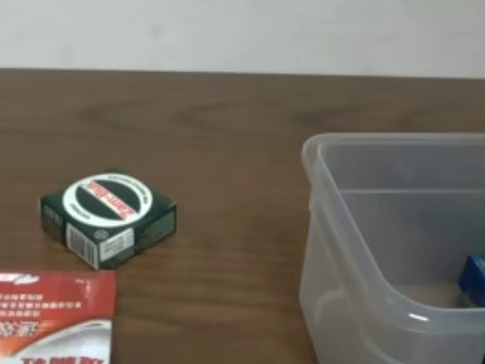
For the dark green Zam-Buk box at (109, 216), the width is seven centimetres.
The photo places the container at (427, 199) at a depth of thirty-three centimetres.
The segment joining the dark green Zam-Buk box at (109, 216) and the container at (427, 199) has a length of eighteen centimetres.
